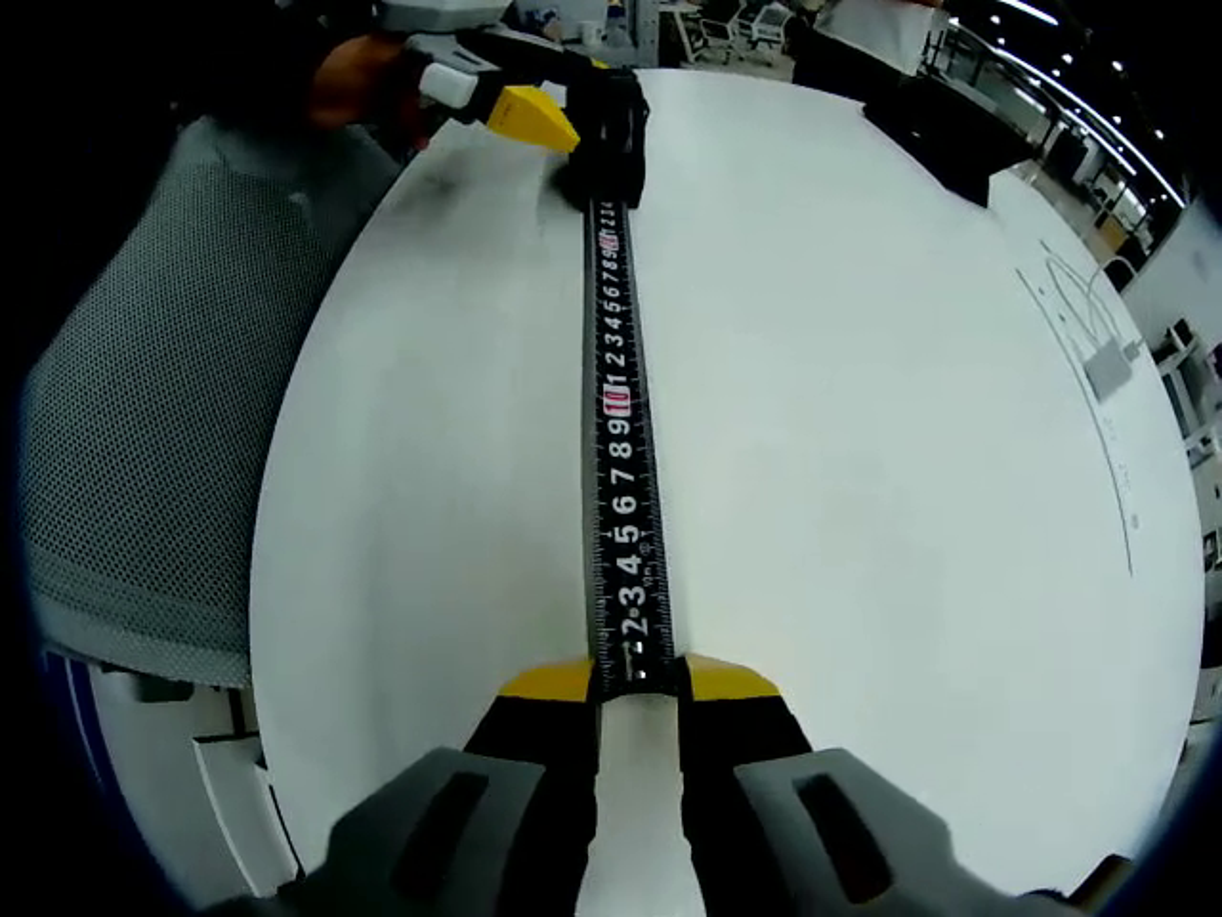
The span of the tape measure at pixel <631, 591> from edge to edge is 2cm.
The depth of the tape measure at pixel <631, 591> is 12cm.
